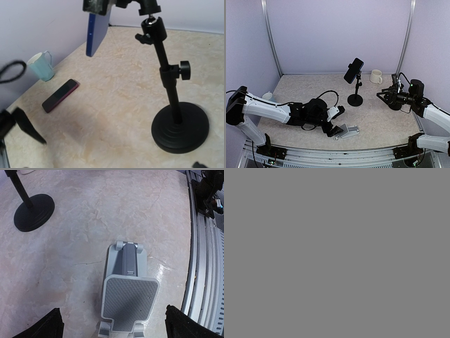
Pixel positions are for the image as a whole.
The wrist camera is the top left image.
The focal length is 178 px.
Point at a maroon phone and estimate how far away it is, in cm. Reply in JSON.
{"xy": [60, 95], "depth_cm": 60.5}
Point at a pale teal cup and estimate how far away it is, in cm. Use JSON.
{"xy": [41, 66], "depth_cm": 71.0}
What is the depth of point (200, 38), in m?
0.51
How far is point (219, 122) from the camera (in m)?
0.30
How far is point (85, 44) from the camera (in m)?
0.89
